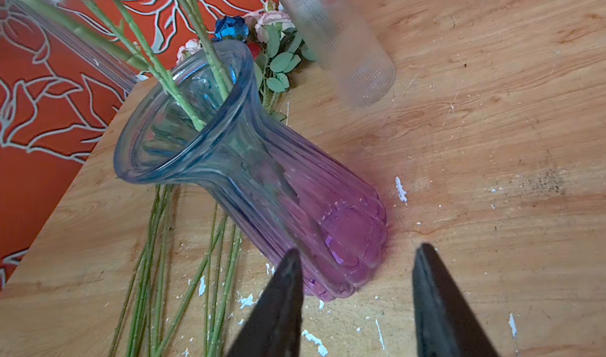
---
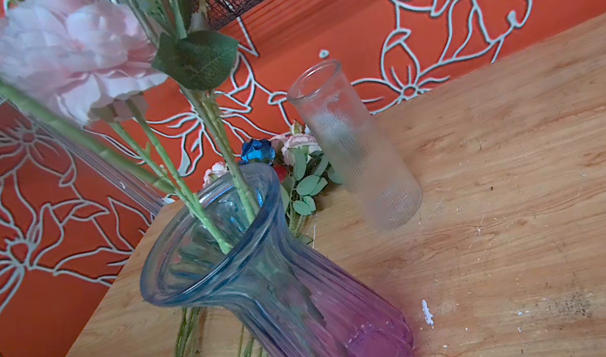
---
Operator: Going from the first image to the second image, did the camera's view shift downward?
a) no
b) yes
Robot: a) no
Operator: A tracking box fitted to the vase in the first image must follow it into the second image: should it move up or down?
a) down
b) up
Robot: a) down
